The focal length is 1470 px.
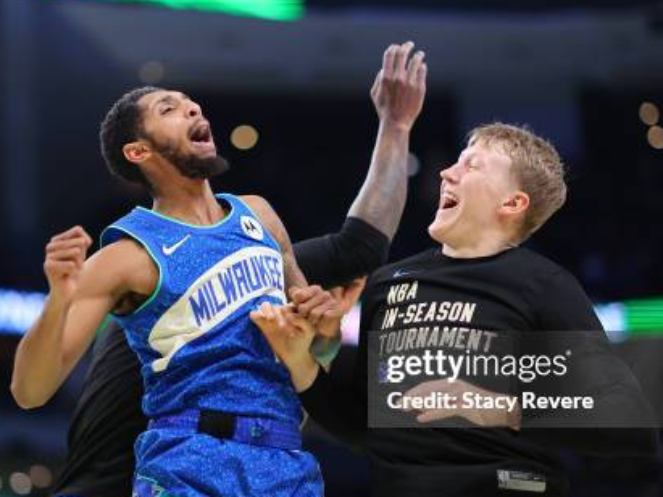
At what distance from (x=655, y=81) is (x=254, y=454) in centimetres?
2075

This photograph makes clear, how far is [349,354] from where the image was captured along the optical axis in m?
3.82

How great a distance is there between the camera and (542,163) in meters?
3.53

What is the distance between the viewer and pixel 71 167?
79.9 feet

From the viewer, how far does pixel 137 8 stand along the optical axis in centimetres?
2426

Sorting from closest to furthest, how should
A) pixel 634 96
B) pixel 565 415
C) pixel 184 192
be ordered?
1. pixel 565 415
2. pixel 184 192
3. pixel 634 96

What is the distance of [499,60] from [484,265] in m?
21.1

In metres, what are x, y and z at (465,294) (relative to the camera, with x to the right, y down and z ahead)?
(0.30, 0.10, 3.34)

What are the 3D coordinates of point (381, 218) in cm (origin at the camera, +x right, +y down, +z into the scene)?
(15, -9, 444)

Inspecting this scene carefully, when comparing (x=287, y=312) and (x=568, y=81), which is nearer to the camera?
(x=287, y=312)

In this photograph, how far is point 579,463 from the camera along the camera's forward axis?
1910cm

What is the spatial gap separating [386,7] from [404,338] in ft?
69.5

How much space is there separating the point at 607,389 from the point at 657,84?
2096cm

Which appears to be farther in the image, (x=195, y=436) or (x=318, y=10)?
(x=318, y=10)

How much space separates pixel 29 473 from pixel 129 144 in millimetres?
21812

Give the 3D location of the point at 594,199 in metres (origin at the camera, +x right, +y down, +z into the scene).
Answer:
(4.07, -0.76, 22.89)

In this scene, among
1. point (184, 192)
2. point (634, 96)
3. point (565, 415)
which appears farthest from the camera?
point (634, 96)

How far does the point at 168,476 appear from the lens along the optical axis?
3.51 meters

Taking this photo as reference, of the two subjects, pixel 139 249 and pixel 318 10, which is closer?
pixel 139 249

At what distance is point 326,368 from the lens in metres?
3.59

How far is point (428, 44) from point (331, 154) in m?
3.21

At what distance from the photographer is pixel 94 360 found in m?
4.27

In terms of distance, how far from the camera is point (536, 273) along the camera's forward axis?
3323 millimetres
